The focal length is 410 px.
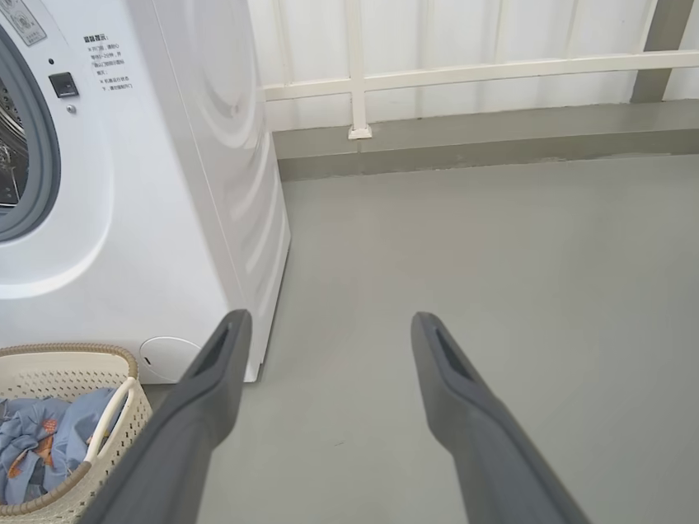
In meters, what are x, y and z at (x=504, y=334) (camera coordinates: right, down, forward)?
(0.247, 0.116, 0.681)

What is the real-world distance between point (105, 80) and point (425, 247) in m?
0.682

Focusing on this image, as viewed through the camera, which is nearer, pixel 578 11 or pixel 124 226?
pixel 124 226

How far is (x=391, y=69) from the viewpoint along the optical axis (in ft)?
3.889

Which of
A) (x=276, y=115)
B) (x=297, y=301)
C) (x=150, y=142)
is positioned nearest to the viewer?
(x=150, y=142)

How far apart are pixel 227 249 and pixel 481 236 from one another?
588mm

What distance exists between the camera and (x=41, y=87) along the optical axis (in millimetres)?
363

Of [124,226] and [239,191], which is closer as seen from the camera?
[124,226]

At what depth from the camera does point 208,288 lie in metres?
0.495

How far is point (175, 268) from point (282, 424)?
0.269 m

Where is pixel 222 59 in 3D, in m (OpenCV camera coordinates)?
(-0.166, -0.264, 0.517)

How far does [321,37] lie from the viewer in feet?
3.705

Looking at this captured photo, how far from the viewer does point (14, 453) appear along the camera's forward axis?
0.476m

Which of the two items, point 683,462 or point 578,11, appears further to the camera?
point 578,11

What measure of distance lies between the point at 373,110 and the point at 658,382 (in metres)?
1.046

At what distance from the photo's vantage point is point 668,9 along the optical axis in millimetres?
1063

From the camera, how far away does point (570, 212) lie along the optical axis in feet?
3.135

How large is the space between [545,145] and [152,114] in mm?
1077

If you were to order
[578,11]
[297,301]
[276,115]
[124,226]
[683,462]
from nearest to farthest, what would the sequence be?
[124,226] → [683,462] → [297,301] → [578,11] → [276,115]

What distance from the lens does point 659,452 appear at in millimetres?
510

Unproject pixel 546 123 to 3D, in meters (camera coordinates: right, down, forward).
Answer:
(0.567, -0.403, 1.221)

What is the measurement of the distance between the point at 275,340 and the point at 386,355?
0.626 ft

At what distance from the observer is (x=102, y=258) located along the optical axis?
1.530 ft
